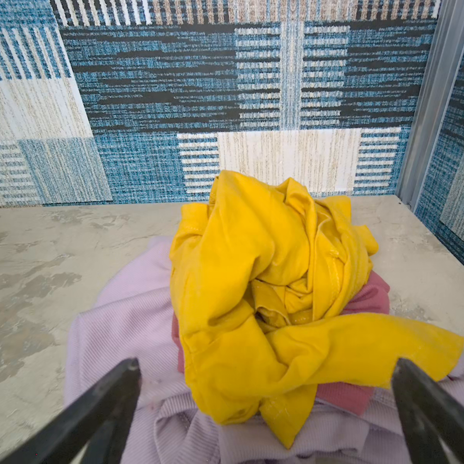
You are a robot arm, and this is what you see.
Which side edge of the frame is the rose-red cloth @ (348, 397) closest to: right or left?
right
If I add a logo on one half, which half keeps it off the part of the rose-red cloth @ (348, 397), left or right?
left
